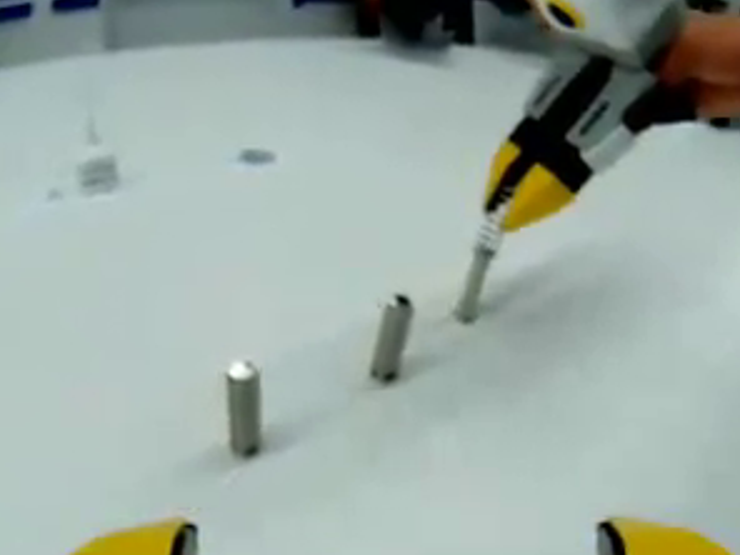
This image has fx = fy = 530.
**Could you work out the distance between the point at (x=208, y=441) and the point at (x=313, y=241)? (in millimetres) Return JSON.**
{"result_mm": 206}

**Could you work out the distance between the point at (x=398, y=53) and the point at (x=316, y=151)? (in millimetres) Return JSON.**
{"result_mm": 646}

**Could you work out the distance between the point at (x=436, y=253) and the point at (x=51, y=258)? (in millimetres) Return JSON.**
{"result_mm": 308}

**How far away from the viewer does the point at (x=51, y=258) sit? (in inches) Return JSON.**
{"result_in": 13.8}

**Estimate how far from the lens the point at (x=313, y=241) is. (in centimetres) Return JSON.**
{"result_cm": 42.4}

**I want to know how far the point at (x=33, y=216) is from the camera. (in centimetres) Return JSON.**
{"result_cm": 39.0}

